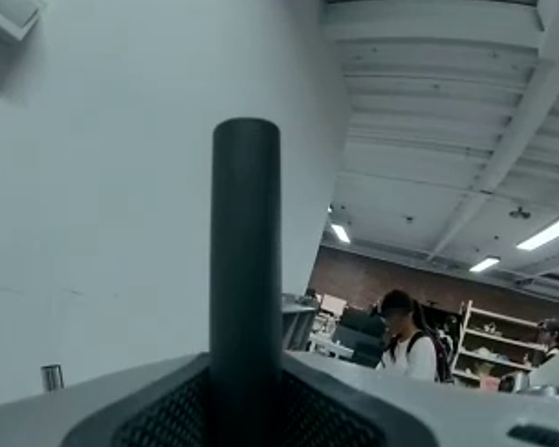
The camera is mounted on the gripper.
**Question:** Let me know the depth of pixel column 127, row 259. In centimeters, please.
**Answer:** Roughly 59.1 centimeters.

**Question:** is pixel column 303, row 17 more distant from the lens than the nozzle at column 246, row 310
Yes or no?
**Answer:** yes

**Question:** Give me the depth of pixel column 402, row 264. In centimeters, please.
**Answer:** It's 595.1 centimeters away.

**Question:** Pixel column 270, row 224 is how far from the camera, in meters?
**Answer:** Estimated at 0.087 meters.

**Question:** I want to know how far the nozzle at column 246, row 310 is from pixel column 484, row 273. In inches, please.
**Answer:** ~286.2 inches

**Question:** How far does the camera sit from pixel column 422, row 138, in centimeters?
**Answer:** Close to 251.7 centimeters.

